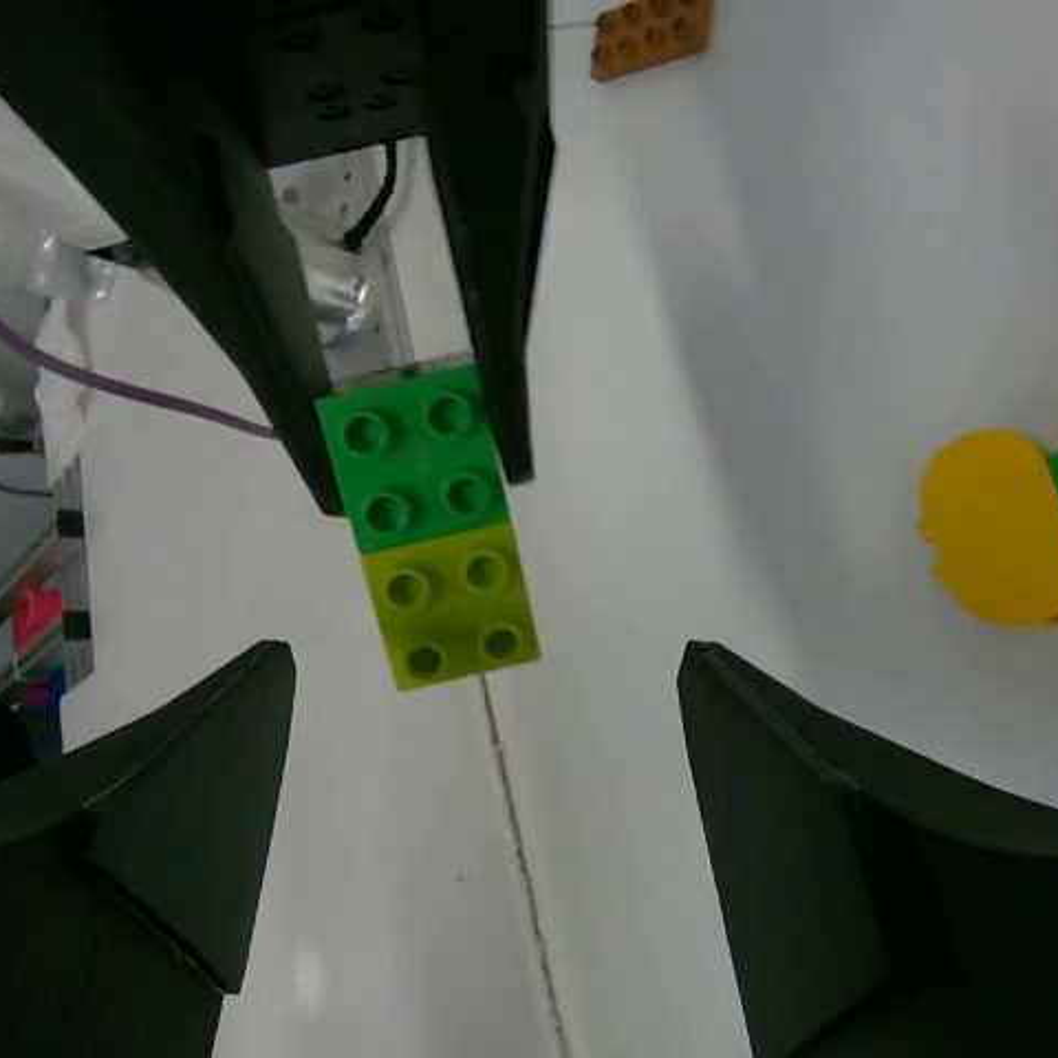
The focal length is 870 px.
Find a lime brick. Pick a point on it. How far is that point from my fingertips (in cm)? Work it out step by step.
Where the fingertips would meet: pixel (484, 666), depth ≈ 14.9 cm
Lime brick: pixel (448, 594), depth ≈ 17.5 cm
Forward = object depth - fingertip depth = 17.5 - 14.9 = 2.6 cm
Right of the fingertips ≈ -0.8 cm
Down from the fingertips ≈ -1.1 cm
Total distance = sqrt(forward^2 + right^2 + down^2) = sqrt(2.6^2 + (-0.8)^2 + (-1.1)^2) = 2.9 cm
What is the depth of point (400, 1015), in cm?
48.1
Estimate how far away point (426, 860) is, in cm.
47.6
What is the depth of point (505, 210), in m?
0.143
